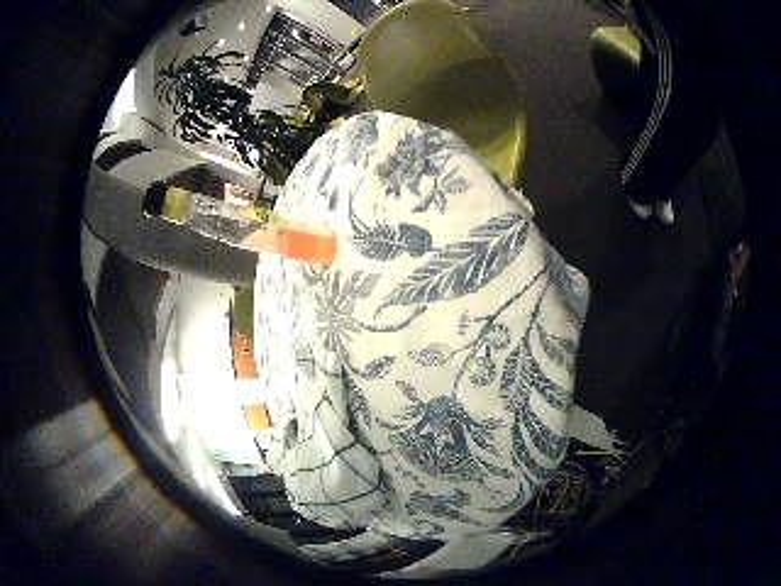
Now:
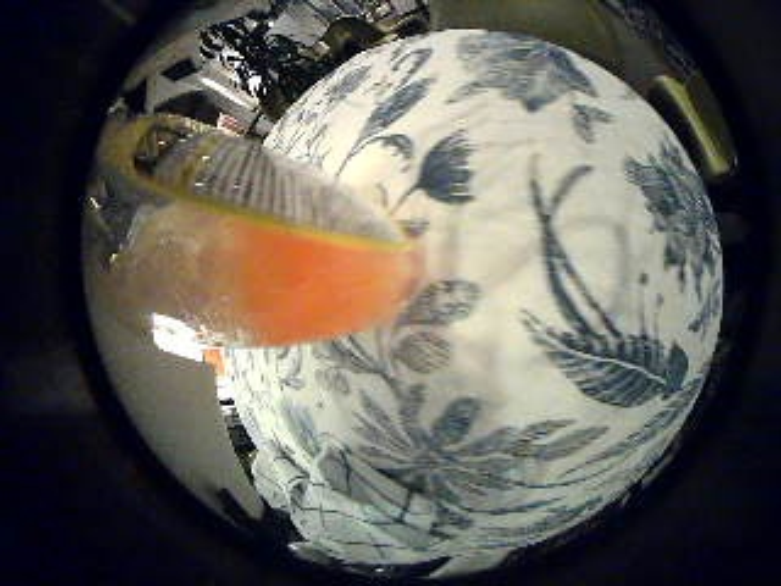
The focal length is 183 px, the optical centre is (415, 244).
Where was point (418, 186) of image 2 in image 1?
[328, 208]
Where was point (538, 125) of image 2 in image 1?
[354, 171]
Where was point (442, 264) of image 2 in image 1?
[331, 230]
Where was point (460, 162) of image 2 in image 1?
[336, 195]
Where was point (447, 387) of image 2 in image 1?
[333, 270]
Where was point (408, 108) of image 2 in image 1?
[328, 177]
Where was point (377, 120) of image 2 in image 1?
[320, 185]
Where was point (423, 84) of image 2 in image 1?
[333, 163]
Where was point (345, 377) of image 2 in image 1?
[311, 291]
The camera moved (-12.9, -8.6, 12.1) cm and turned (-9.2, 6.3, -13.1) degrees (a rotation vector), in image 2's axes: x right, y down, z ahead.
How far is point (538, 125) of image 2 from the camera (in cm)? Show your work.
In image 1: (354, 171)
Lens distortion: too large to triangulate
Depth ~ 6.6 cm
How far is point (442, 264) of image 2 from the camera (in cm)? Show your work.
In image 1: (331, 230)
Lens distortion: small
With the camera's turn undone = (331, 230) rotated by (9.2, -6.3, 13.1) degrees = (311, 175)
Disparity in x = 311 - 442 = -131 px
Pixels from centre = 311 - 415 = -104 px
Depth = (focal length * move right - pixels from centre * move ahead) / disparity = (183 * (-12.9) - (-104) * 12.1) / (-131) = (-2360.7 - (-1258.4)) / (-131) = -1102.3 / (-131) = 8.4 cm
